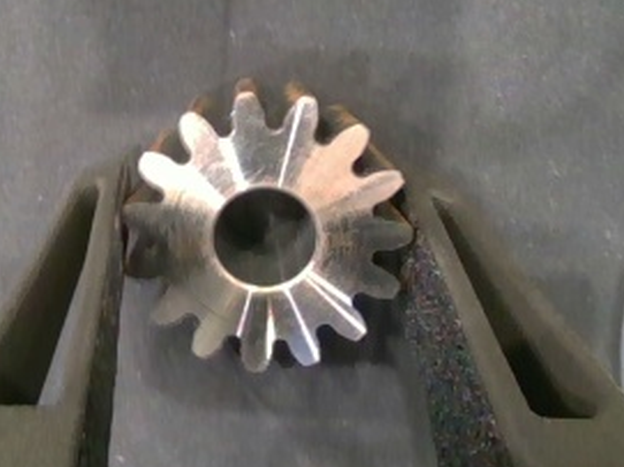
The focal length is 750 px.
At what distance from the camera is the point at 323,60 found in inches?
4.95

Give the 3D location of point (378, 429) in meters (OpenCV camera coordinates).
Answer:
(0.012, 0.037, 0.146)

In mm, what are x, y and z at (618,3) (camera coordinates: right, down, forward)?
(49, -37, 128)

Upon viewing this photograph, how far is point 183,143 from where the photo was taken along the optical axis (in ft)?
0.399

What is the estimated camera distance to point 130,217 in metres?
0.111

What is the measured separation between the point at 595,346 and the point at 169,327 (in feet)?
0.253

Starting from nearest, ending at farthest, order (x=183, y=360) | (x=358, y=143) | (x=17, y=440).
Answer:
(x=17, y=440) → (x=358, y=143) → (x=183, y=360)

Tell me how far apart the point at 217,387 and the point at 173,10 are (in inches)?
2.72

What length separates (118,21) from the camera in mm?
121

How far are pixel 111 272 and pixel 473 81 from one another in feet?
0.226

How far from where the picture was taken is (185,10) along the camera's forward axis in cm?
12.1

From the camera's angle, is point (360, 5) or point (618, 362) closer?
point (360, 5)

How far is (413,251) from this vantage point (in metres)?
0.116

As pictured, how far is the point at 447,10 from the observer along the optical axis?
126mm

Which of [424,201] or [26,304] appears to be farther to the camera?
[424,201]

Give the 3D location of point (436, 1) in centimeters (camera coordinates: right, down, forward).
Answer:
(2.0, -3.8, 12.5)

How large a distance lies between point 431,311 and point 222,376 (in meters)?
0.050

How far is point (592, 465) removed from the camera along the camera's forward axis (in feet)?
0.253

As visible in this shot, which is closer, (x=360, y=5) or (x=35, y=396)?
(x=35, y=396)

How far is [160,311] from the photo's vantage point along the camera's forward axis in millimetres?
114

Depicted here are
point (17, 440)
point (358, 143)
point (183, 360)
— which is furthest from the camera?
point (183, 360)

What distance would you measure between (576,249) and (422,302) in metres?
0.041
